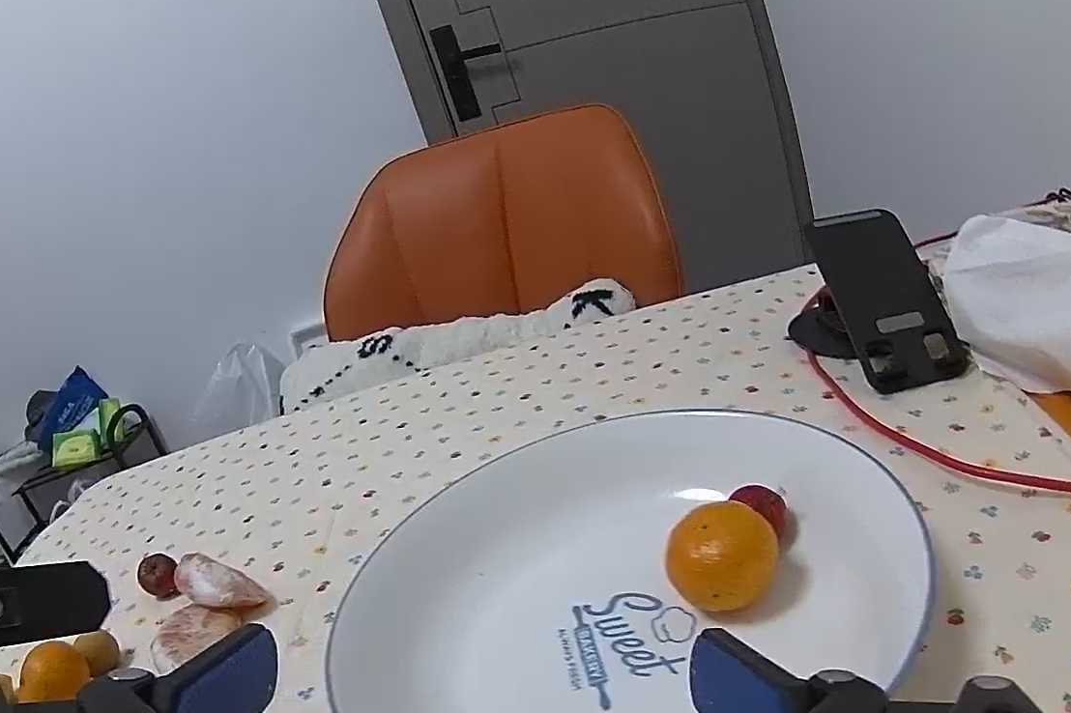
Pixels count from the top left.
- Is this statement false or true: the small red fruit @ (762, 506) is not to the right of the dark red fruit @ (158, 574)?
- false
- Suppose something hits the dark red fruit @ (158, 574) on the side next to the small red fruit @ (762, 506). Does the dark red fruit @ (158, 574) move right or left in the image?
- left
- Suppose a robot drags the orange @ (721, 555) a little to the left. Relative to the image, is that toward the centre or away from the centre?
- toward the centre
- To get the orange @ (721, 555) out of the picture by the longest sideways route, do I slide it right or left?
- left
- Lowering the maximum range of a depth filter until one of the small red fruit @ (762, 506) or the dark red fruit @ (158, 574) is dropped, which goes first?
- the dark red fruit
